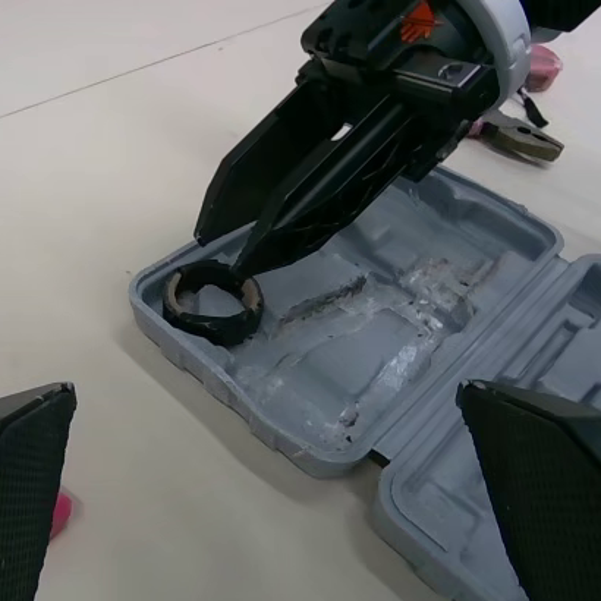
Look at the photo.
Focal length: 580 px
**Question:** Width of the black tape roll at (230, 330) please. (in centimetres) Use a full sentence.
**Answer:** Measured across, the black tape roll at (230, 330) comes to 4.3cm.

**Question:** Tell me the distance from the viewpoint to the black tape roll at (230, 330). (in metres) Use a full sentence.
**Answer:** The estimated depth of the black tape roll at (230, 330) from the camera is 0.242m.

